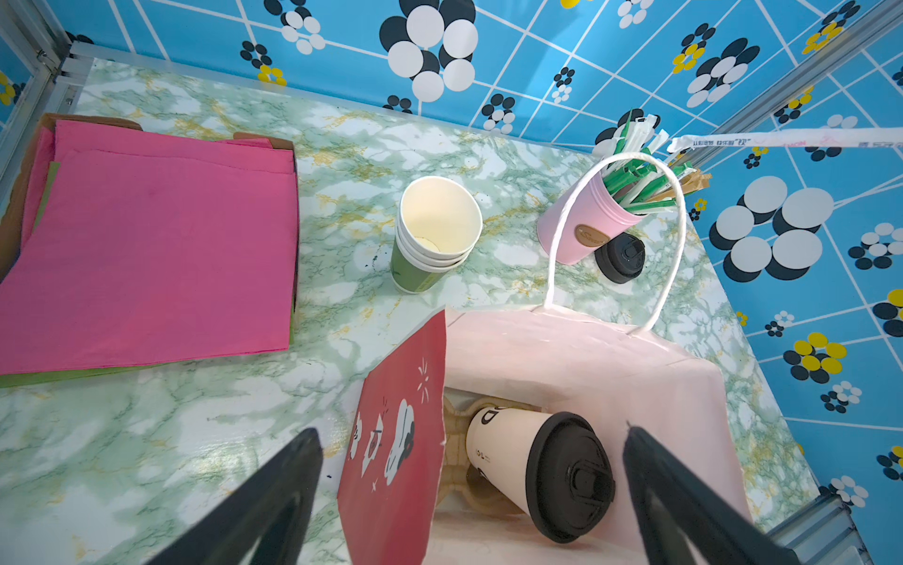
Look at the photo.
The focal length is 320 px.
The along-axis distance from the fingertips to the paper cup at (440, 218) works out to 29cm.
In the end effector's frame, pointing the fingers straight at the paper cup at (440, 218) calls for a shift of 3cm to the left and 3cm down.
